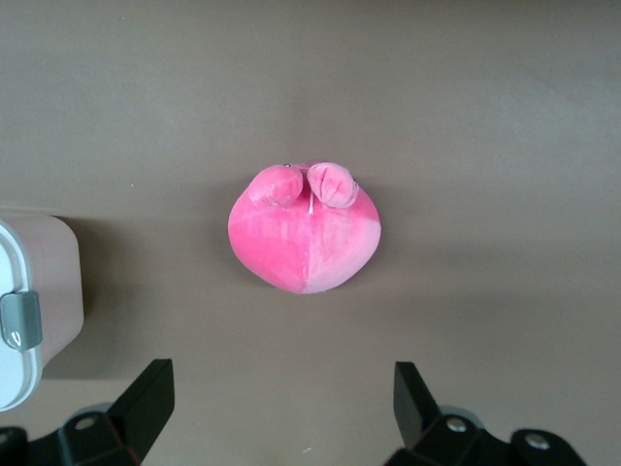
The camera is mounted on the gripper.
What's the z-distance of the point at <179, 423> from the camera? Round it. Around 0.61 metres.
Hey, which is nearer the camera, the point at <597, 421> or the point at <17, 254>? The point at <17, 254>.
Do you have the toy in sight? Yes.
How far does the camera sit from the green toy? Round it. I can't spot any green toy.
